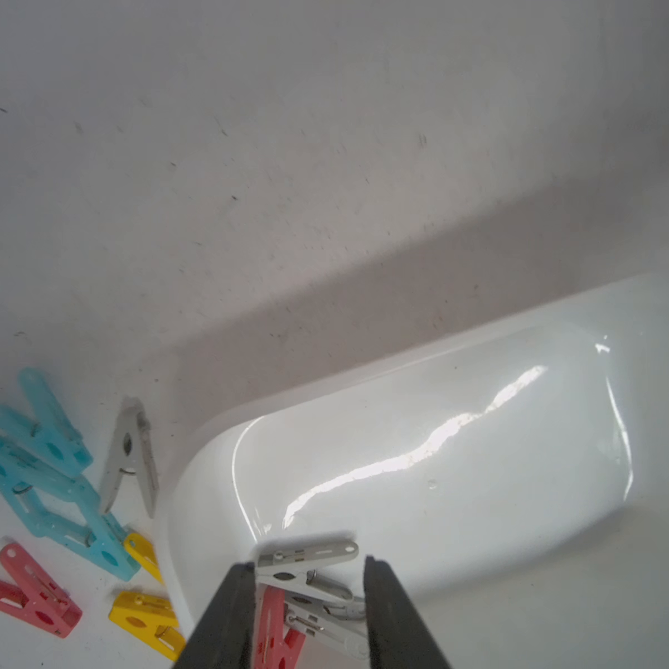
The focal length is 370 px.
Input: A card covers exactly one half of the image, right or left. Which half must it be if the red clothespin at (37,602) is showing?
Output: right
Input: Would a gripper moving from the red clothespin at (37,602) to the yellow clothespin at (144,614) need to go leftward in the frame?
Output: no
Input: If the grey clothespin at (130,458) is towed to the right on screen, is it being pulled toward the light blue clothespin at (18,475)?
Output: no
Input: To put the light blue clothespin at (18,475) at the image centre by sliding the object itself, should it move left or right?
Output: right
Input: Which vertical edge of the frame is not the closest one to the yellow clothespin at (144,614), left or right?
Output: right
